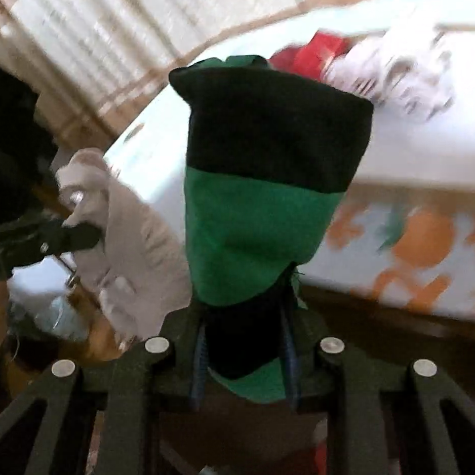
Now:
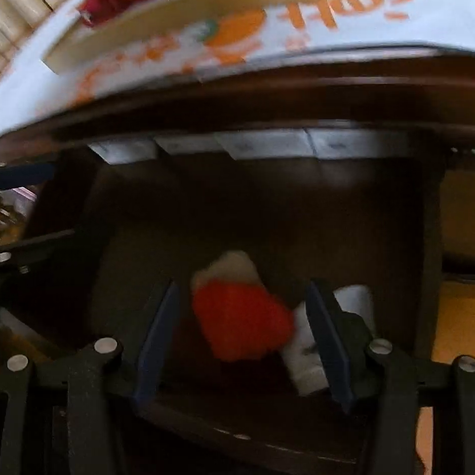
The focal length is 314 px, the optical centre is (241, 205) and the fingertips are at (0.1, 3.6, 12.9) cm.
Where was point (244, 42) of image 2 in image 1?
[433, 271]
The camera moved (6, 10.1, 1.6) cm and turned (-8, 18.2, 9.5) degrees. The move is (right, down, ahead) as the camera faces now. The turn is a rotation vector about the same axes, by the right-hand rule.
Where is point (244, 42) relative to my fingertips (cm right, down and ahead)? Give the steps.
In image 1: (433, 271)
Lens distortion: too large to triangulate
Depth by eye: about 17.4 cm
Right of the camera: about 0.2 cm
Down from the camera: about -10.0 cm
Offset = (right, down, depth) - fingertips = (0.2, -10.0, 17.4) - (0.1, 3.6, 12.9) = (0.1, -13.6, 4.5) cm
Between the fingers? no
